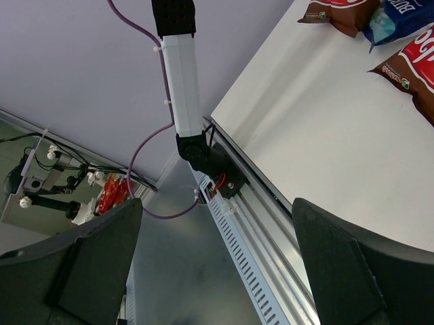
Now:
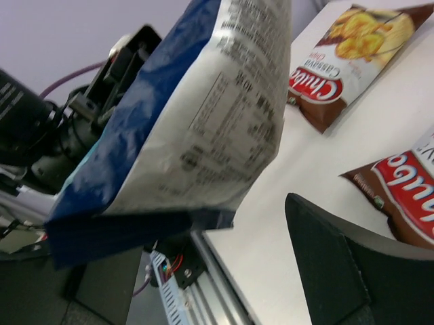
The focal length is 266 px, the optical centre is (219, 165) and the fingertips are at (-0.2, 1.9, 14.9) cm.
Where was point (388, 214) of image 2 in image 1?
[414, 92]
